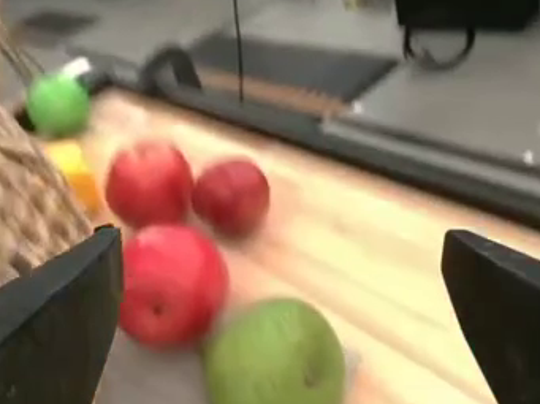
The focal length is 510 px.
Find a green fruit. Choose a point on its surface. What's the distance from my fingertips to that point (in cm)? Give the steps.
Where the fingertips would meet: pixel (293, 247), depth: about 10.9 cm
Green fruit: pixel (273, 371), depth: about 25.3 cm
Forward = object depth - fingertip depth = 25.3 - 10.9 = 14.4 cm
Right of the fingertips: about 0.4 cm
Down from the fingertips: about 8.6 cm
Total distance = sqrt(forward^2 + right^2 + down^2) = sqrt(14.4^2 + 0.4^2 + 8.6^2) = 16.8 cm
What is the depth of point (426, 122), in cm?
184.4
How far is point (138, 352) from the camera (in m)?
0.352
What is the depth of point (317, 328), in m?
0.275
